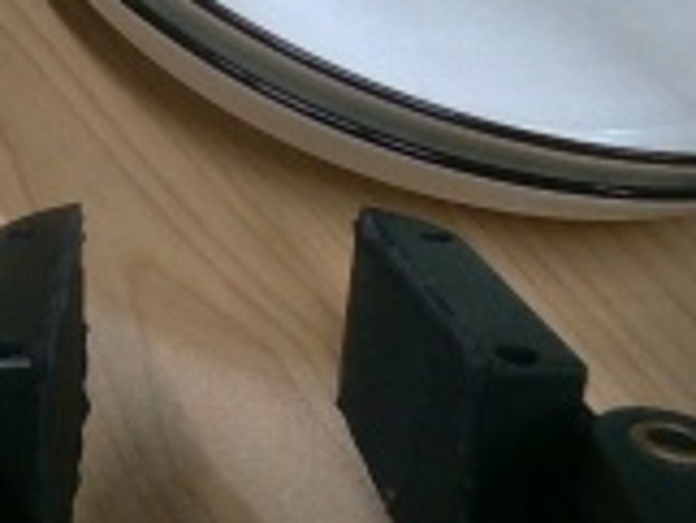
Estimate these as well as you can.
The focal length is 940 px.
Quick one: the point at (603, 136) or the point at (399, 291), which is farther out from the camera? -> the point at (603, 136)
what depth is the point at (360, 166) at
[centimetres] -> 13.2 cm
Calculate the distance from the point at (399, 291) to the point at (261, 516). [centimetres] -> 4.8 cm
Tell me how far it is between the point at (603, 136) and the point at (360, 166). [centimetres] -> 4.5 cm
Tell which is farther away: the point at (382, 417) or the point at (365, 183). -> the point at (365, 183)
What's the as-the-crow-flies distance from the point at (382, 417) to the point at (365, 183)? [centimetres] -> 7.0 cm
